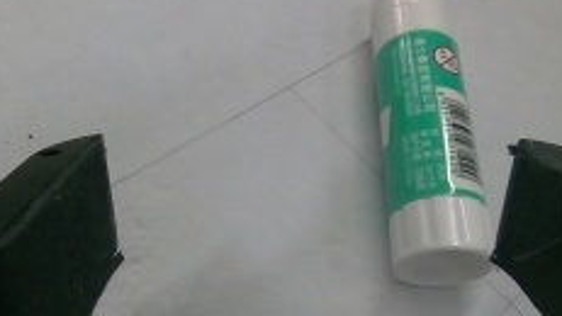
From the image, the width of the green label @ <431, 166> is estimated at 2.2 centimeters.
